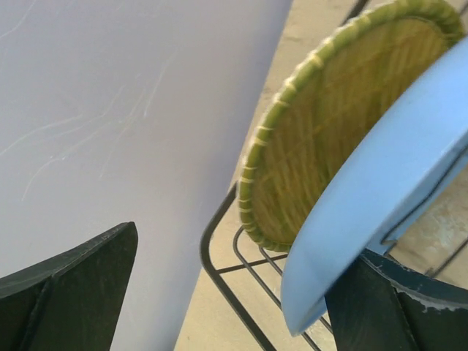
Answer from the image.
If the camera turned toward the blue plate near (x=448, y=115) and badly overshot, from which edge of the view would the blue plate near (x=448, y=115) leave, right or left?
Left

Would someone who claims the blue plate near (x=448, y=115) lies right of the image centre be mistaken?
No

